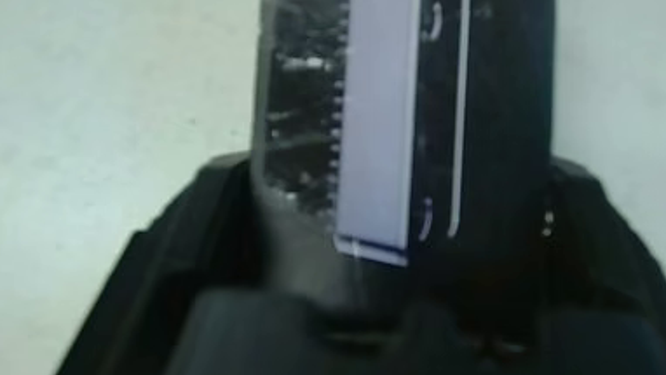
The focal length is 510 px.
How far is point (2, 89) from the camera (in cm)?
14.0
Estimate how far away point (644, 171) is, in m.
0.158
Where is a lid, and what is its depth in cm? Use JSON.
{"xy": [400, 30], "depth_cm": 10.2}
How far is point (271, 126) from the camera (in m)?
0.103
